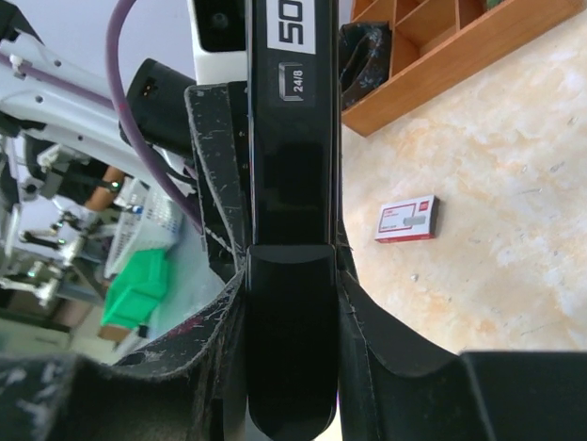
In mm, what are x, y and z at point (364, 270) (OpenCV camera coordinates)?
(75, 53, 427)

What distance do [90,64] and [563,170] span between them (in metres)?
0.778

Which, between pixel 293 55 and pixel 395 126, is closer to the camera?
pixel 293 55

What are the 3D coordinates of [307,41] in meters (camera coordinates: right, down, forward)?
(0.004, -0.049, 0.112)

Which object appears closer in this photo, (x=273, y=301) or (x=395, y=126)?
(x=273, y=301)

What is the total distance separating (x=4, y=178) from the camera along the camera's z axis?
2.583ft

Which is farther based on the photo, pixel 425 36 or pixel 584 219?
pixel 425 36

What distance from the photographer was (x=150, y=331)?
0.912 metres

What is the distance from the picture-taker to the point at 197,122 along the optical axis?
201mm

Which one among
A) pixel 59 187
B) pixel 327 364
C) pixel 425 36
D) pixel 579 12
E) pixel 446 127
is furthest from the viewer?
pixel 59 187

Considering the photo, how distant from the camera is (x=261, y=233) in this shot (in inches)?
4.61

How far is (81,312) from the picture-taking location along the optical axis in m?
4.576

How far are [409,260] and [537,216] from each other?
120 mm

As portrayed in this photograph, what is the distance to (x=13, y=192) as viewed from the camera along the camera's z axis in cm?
78.1

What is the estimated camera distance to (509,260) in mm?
299

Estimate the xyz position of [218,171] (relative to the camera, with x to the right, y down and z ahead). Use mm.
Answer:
(-35, -23, 194)

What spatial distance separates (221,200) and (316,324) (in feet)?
0.309

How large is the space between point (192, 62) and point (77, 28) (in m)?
0.196

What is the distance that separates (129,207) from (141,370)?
121.8cm

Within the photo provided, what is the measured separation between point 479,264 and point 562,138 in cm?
11.4

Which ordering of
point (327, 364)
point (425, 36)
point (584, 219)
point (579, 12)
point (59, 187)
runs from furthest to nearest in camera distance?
point (59, 187)
point (425, 36)
point (579, 12)
point (584, 219)
point (327, 364)

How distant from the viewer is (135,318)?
0.948 metres

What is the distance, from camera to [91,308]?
4.559 m
